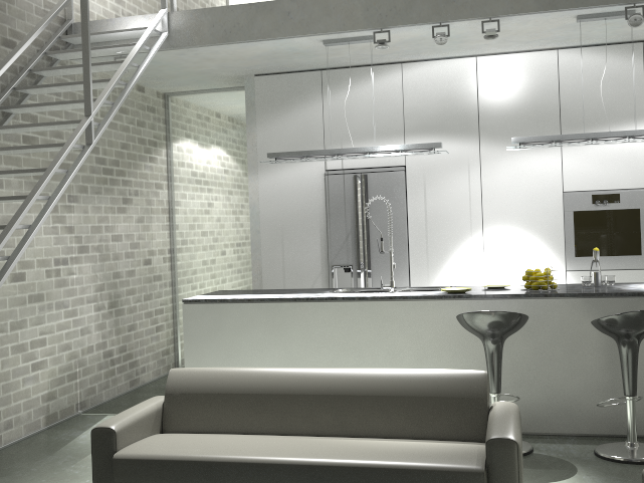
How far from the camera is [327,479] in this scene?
4.13 metres

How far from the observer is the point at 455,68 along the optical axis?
26.9ft

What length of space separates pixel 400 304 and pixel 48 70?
3.17 meters

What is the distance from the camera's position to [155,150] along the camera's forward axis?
9.19 m

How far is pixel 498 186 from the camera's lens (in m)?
8.15

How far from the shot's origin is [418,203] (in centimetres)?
830

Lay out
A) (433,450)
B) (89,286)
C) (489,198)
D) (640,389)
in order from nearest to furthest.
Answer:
(433,450), (640,389), (89,286), (489,198)

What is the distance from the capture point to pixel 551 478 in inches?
207

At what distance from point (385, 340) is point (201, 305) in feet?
4.67

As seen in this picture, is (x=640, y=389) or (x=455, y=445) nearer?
(x=455, y=445)

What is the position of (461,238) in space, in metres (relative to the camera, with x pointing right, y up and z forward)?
(1.27, 0.03, 8.23)

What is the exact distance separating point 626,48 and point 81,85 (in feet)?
15.3

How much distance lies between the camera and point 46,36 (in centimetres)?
705

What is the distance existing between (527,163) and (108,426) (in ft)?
16.2

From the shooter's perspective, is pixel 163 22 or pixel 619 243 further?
pixel 619 243

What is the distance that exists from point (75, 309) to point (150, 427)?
283 centimetres

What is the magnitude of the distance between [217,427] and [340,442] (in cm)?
78

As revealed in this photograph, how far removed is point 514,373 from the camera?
20.7 feet

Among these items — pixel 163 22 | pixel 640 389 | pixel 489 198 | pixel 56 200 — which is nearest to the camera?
pixel 56 200

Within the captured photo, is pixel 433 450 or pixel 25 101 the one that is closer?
pixel 433 450

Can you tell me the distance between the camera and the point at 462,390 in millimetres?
4706

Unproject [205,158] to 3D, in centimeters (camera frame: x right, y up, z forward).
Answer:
(-124, 89, 942)

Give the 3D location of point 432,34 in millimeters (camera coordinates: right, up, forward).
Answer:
(831, 1563, 6781)
